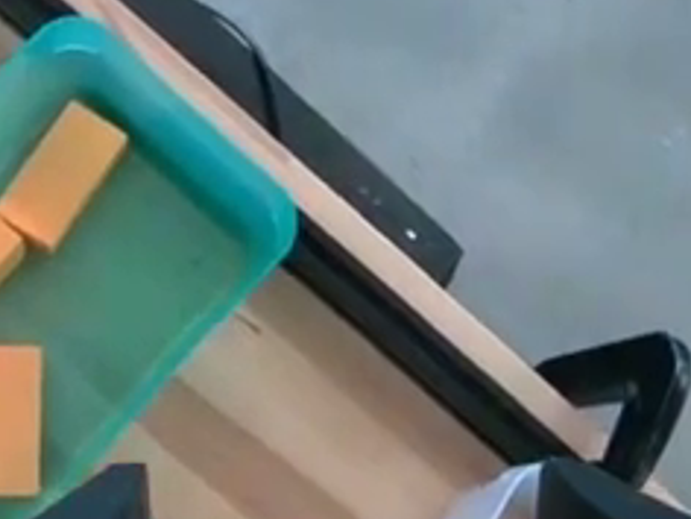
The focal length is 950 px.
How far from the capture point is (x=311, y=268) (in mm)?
432

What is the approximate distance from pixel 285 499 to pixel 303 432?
1.22 inches

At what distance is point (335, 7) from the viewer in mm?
1577

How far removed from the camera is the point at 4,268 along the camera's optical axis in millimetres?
383

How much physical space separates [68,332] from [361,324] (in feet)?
0.431

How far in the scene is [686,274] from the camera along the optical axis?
164.8cm

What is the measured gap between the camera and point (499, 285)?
1.535 meters

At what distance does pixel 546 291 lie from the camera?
155.9 centimetres

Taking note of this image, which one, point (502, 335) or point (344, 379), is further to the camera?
point (502, 335)

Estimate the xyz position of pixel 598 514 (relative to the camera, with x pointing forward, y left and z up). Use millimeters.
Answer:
(90, -24, -24)

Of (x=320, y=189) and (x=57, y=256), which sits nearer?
(x=57, y=256)

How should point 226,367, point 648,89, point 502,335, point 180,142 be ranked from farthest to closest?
point 648,89
point 502,335
point 226,367
point 180,142

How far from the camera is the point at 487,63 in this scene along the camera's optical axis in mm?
1635

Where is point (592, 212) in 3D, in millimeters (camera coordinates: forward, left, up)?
(1623, -404, 74)

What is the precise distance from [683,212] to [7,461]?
1.493m

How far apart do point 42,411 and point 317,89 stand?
3.891ft

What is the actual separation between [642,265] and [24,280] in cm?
137.3

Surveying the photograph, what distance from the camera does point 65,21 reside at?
1.211 feet

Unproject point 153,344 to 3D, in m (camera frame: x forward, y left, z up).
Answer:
(0.413, 0.085, -0.038)

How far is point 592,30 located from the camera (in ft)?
5.626

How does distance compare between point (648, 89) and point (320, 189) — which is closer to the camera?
point (320, 189)

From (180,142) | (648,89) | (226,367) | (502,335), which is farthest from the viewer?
(648,89)

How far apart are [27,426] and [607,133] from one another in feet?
4.723
